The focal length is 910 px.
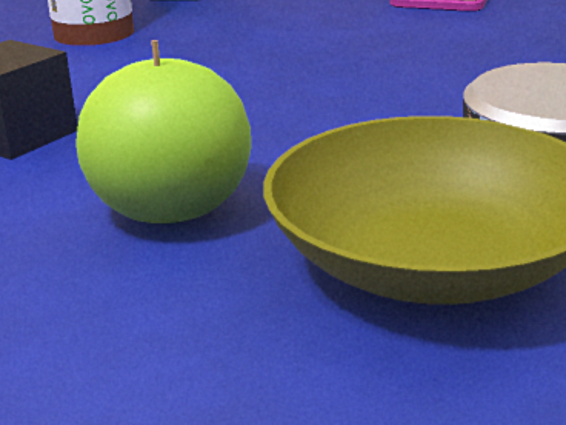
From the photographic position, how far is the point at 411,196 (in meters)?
0.383

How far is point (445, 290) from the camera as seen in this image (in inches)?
11.33

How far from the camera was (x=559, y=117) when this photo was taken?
379 millimetres

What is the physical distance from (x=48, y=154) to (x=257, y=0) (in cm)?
30.2

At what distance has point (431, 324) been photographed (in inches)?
12.28

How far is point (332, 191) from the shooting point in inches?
14.74

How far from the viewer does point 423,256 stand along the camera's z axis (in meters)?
0.344

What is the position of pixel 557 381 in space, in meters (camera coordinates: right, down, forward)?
(0.086, 0.052, 0.281)

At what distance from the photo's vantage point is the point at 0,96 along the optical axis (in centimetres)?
43.8

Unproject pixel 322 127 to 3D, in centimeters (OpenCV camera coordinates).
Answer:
(2.1, -4.5, 47.3)

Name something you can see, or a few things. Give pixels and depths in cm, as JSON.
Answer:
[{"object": "block", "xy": [9, 97], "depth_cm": 44.2}]

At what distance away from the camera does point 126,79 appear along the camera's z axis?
359 mm
